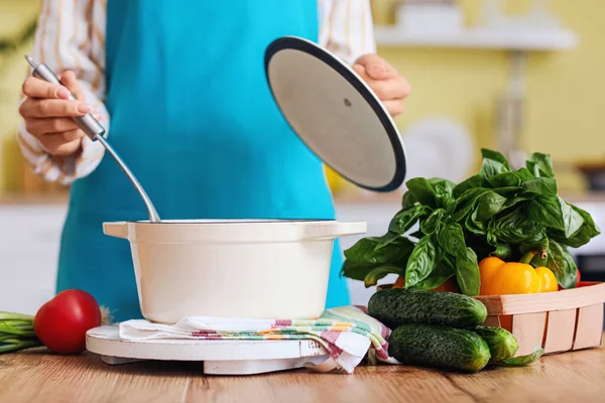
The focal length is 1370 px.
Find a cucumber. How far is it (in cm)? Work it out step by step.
Pixel: (426, 308)
Edge pixels: (368, 304), (486, 312)
Size in the image = √((486 − 368)² + (312 − 304)²) = 118 px
Physical size ≈ 12.6 cm
Depth = focal length × physical size ÷ size in the image = 1370 × 12.6 ÷ 118 = 146.3 cm
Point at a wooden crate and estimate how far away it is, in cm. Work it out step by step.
Pixel: (550, 316)
Edge pixels: (378, 288), (602, 320)
Size in the image = √((602 − 378)² + (320 − 288)²) = 226 px
Physical size ≈ 24.4 cm
Depth = focal length × physical size ÷ size in the image = 1370 × 24.4 ÷ 226 = 147.9 cm
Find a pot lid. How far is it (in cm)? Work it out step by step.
Pixel: (336, 113)
Edge pixels: (273, 42), (398, 185)
Size in the image = √((398 − 273)² + (185 − 42)²) = 190 px
Physical size ≈ 22.6 cm
Depth = focal length × physical size ÷ size in the image = 1370 × 22.6 ÷ 190 = 163.0 cm
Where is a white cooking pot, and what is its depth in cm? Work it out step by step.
Pixel: (232, 266)
Edge pixels: (135, 268), (365, 230)
Size in the image = √((365 − 135)² + (268 − 230)²) = 233 px
Physical size ≈ 24.2 cm
Depth = focal length × physical size ÷ size in the image = 1370 × 24.2 ÷ 233 = 142.3 cm
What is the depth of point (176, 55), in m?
1.934
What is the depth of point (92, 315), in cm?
154.3
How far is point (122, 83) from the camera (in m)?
1.937
